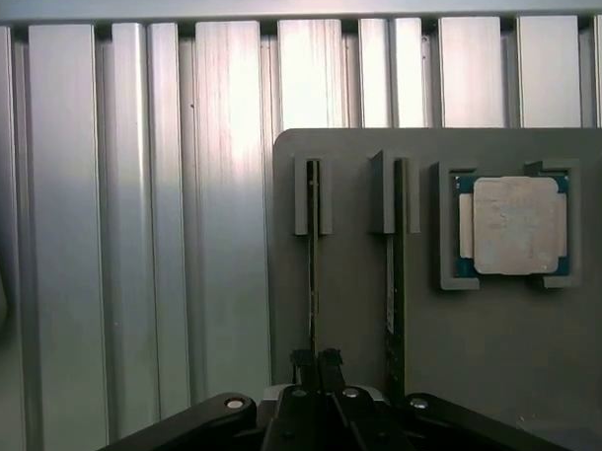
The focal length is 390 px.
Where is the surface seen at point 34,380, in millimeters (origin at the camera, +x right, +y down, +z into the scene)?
(-127, 74, 180)

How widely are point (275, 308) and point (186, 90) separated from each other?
0.114 metres

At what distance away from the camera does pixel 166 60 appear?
18.8 centimetres

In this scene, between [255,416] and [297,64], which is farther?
[297,64]

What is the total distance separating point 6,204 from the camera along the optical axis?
181 millimetres

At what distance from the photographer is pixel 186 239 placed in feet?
0.611

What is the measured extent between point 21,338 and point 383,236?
0.178 m

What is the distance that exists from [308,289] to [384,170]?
6.3 centimetres

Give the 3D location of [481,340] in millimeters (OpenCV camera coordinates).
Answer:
(84, 54, 181)

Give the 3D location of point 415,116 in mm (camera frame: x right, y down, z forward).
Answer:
(56, -53, 189)

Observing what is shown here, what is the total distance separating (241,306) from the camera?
0.604 feet

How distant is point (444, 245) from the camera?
0.170 metres

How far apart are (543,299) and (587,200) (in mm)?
52

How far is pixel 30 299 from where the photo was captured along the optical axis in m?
0.181

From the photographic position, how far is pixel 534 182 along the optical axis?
16.9cm

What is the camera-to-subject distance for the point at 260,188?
18.6 centimetres

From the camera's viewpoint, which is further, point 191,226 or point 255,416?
point 191,226

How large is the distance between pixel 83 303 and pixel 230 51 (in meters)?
0.140

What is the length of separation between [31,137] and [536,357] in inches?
10.35

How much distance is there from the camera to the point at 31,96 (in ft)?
0.604
